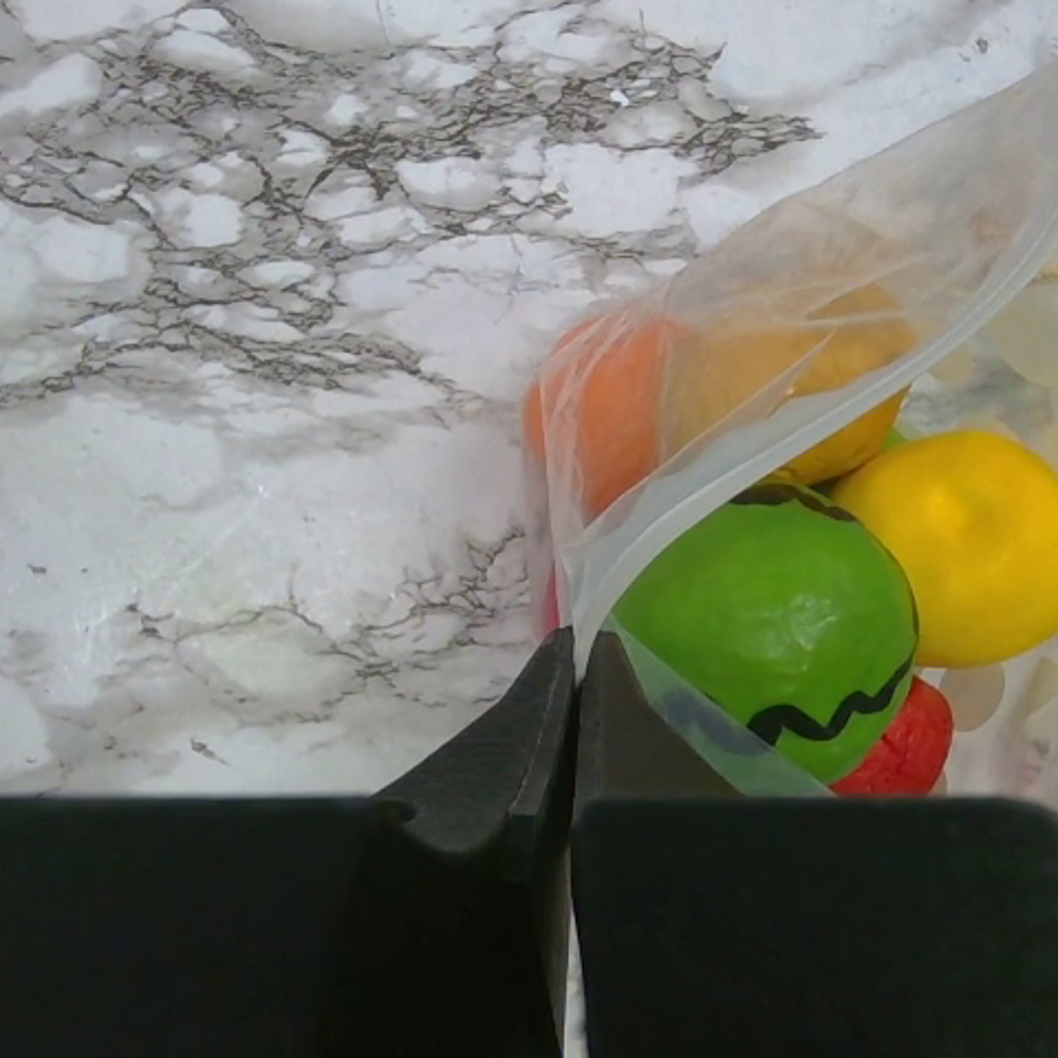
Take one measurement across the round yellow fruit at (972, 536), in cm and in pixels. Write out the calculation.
Actual size ≈ 6.5 cm
Edge pixels: (922, 438), (1028, 646)
Size in pixels = √((1028 − 922)² + (646 − 438)²) = 233 px
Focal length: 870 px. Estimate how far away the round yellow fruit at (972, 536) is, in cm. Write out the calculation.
Depth = focal length × actual size ÷ size in pixels = 870 × 6.5 ÷ 233 = 24.3 cm
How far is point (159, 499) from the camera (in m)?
0.30
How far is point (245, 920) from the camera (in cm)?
3.0
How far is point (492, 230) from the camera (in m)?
0.34
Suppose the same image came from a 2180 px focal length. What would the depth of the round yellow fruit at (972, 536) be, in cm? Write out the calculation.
Depth = focal length × actual size ÷ size in pixels = 2180 × 6.5 ÷ 233 = 60.8 cm
